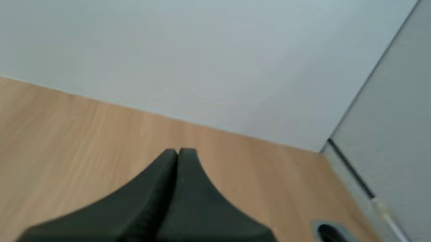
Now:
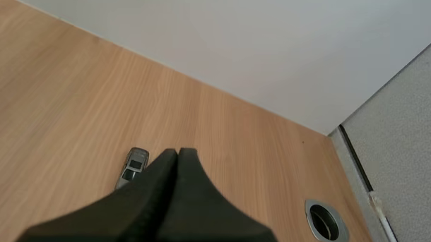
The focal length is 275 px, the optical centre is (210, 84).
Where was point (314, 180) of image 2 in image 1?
[315, 199]
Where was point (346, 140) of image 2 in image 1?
[338, 152]
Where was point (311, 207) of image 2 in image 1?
[319, 227]
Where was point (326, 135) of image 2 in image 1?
[317, 151]
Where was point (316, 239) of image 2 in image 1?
out of view
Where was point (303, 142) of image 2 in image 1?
[296, 162]
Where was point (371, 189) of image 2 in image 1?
[373, 196]
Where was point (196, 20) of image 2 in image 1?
[168, 61]
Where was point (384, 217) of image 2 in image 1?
[394, 223]
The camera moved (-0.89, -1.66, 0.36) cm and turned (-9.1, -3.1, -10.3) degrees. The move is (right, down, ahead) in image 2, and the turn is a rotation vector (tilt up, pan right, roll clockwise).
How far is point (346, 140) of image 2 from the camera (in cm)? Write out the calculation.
Match in image 1: (338, 152)
Lens distortion: small
Without the rotation = (338, 152) rotated by (9.1, 3.1, 10.3) degrees = (342, 131)
Shift in y = 131 - 140 = -9 px, too small to triangulate
Depth by eye: about 60.6 cm
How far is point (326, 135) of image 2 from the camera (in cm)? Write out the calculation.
Match in image 1: (317, 151)
Lens distortion: small
Without the rotation = (317, 151) rotated by (9.1, 3.1, 10.3) degrees = (321, 126)
Shift in y = 126 - 135 = -9 px, too small to triangulate
Depth by eye: about 64.4 cm
